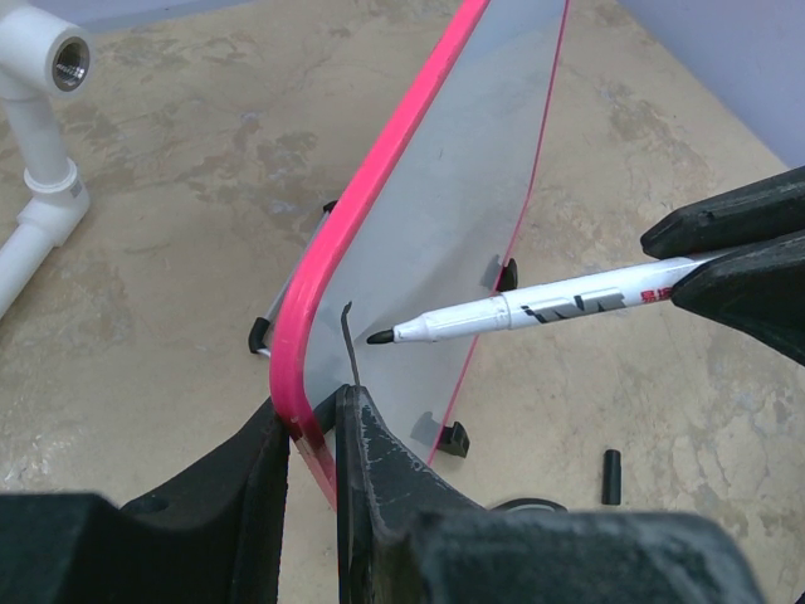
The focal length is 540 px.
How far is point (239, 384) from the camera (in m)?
0.379
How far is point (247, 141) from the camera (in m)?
0.476
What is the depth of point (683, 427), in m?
0.439
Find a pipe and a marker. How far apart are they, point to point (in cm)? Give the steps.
Pipe: pixel (29, 47), depth: about 25.8 cm
Marker: pixel (633, 286), depth: about 13.2 cm
Offset in the image plane: about 25.4 cm
Depth offset = 25.8 - 13.2 = 12.6 cm
Distance = sqrt(offset in the image plane^2 + depth offset^2) = sqrt(25.4^2 + 12.6^2) = 28.4 cm
